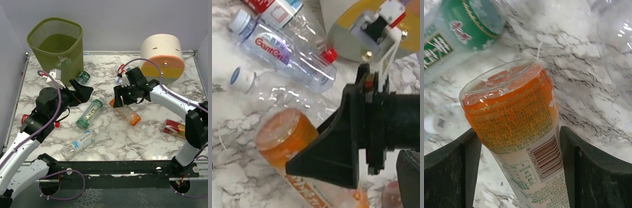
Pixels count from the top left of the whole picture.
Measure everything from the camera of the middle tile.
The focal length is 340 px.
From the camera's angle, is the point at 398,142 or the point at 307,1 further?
the point at 307,1

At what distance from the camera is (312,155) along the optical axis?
0.343 metres

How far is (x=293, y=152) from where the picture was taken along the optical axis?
35.8 cm

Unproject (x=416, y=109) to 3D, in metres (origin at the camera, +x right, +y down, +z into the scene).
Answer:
(0.094, 0.005, 0.319)

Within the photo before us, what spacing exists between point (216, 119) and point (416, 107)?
0.852ft

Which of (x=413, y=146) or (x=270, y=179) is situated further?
(x=270, y=179)

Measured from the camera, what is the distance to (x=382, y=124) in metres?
0.314

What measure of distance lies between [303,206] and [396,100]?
0.240 m

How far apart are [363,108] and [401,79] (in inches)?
20.13

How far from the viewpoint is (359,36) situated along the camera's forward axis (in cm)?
31.7

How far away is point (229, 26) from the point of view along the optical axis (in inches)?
19.60

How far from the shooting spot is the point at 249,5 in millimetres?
556

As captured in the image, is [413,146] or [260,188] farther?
[260,188]

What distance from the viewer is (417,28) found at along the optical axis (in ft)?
1.875

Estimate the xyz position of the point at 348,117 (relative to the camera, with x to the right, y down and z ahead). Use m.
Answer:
(0.029, 0.013, 0.310)

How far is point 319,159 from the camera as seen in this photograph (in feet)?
1.118

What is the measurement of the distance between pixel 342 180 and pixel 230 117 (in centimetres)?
20.0
